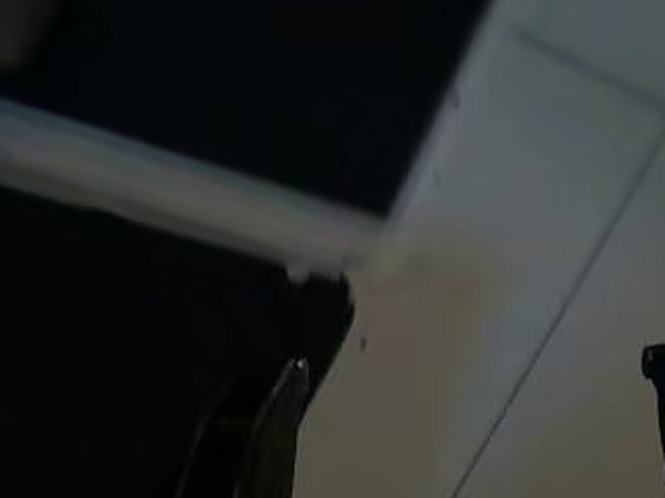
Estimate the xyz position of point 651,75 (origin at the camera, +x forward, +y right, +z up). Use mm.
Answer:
(641, 252, 138)

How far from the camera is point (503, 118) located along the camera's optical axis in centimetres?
62.5

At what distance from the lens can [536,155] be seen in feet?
2.112

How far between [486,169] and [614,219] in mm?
134

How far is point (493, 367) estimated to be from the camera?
727 millimetres

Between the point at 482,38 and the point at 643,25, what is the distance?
0.129m

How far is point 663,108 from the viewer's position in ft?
2.153

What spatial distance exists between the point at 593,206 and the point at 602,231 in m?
0.027

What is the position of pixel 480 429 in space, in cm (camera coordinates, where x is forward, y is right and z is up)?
(75.3, 13.6, -16.5)

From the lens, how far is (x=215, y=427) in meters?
0.090

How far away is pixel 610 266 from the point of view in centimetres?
70.9

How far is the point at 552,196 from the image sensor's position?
66.8 centimetres

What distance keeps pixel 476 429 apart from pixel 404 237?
0.701 ft

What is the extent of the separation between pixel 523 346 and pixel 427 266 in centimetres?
13.2

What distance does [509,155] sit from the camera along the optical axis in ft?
2.094

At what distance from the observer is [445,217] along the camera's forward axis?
2.133 feet

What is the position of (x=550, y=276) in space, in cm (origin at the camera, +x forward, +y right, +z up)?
(70.0, 18.6, -2.4)
